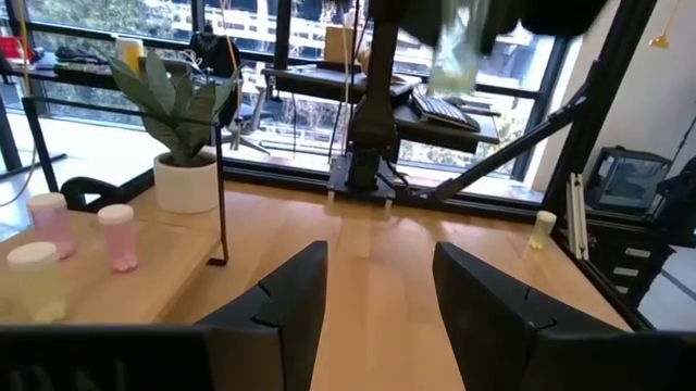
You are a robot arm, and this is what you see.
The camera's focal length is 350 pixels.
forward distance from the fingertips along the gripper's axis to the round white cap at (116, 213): 7.5 inches
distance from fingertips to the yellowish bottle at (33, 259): 10.6 inches
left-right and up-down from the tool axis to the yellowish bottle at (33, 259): 9.2 inches left, 2.7 inches down
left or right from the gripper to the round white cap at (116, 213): Left
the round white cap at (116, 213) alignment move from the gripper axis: 8.7 inches left, 2.5 inches down
